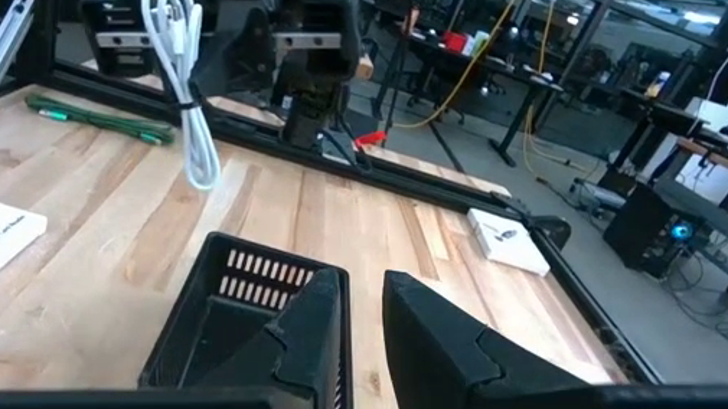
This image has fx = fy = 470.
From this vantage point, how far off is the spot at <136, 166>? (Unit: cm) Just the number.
49.2
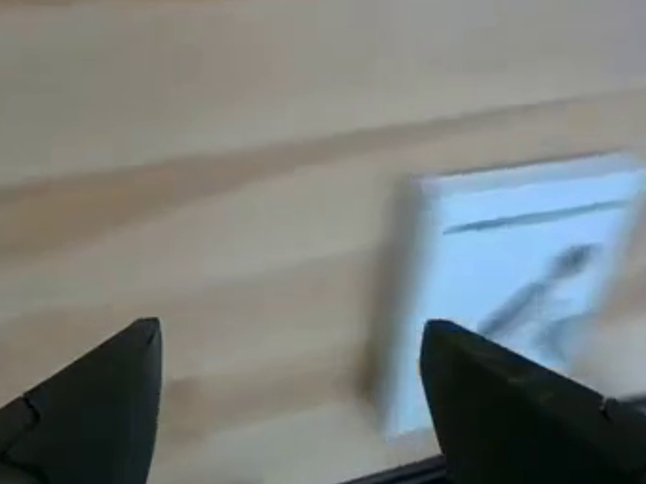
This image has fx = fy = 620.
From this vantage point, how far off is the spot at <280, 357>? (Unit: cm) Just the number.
23.4
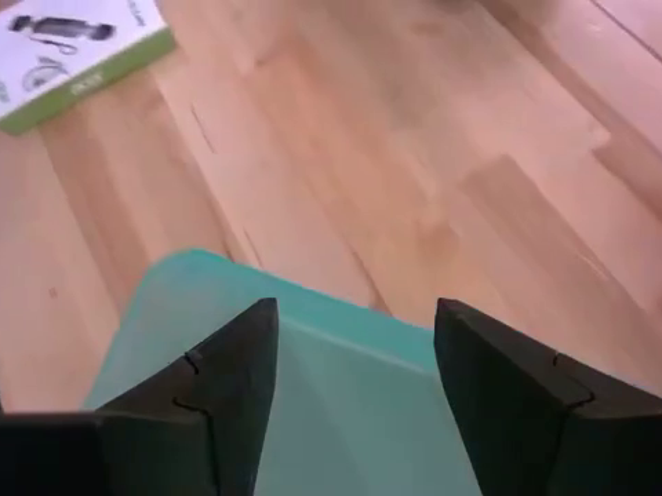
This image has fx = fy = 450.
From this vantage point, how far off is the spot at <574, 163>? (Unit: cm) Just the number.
21.0
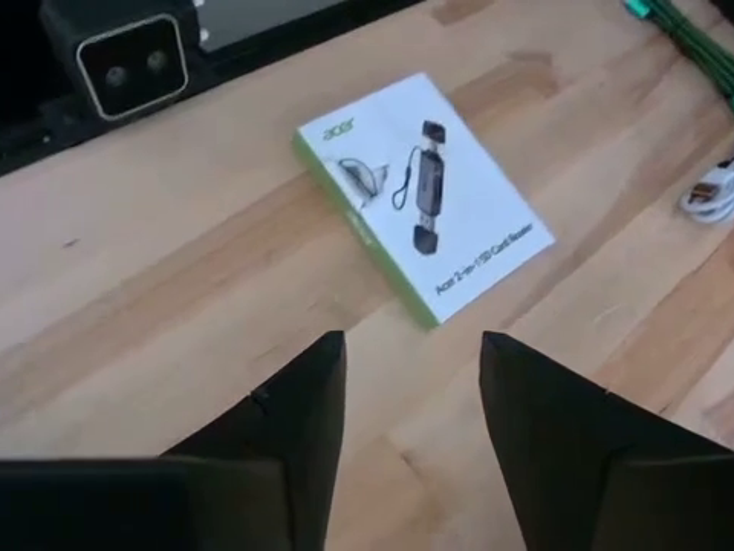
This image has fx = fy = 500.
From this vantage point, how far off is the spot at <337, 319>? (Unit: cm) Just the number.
22.7
